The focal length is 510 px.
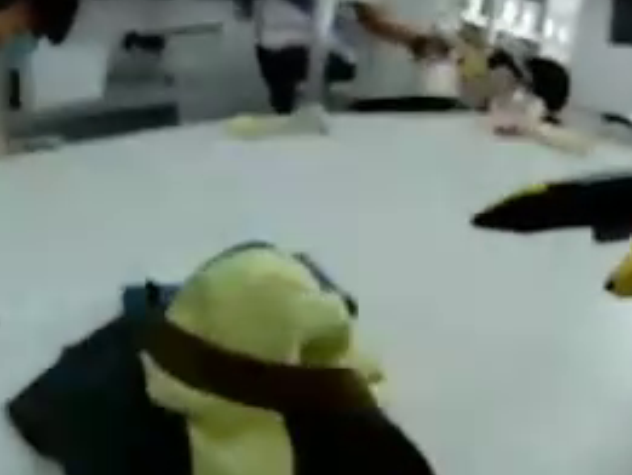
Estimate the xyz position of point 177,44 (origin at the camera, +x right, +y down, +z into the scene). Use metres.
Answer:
(-0.476, -0.651, 1.612)

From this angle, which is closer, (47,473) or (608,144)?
(47,473)

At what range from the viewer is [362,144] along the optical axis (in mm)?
968

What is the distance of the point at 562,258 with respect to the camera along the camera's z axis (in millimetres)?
520

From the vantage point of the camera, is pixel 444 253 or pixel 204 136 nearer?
pixel 444 253

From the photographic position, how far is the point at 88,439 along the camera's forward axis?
21.3cm

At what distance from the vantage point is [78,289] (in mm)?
396

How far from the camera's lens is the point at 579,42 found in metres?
4.756

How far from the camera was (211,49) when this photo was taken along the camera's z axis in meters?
1.749

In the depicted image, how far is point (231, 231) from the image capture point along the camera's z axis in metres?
0.520

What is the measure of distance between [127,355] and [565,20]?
5.278 metres

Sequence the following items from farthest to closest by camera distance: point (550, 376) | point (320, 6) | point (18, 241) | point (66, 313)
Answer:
point (320, 6) > point (18, 241) > point (66, 313) > point (550, 376)

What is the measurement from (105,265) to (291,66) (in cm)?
235.1

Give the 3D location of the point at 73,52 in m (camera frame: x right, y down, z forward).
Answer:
(-1.057, -0.823, 1.955)

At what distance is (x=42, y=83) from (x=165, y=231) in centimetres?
178.8

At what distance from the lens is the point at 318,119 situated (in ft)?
3.372

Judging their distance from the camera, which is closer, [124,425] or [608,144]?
[124,425]

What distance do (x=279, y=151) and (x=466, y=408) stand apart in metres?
0.651

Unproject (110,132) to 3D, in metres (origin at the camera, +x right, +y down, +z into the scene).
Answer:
(-0.979, -0.521, 2.283)

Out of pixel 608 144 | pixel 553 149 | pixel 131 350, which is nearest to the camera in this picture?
pixel 131 350

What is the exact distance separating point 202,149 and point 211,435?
750 mm

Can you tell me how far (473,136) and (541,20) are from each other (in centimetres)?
372.2

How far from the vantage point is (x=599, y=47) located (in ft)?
15.127
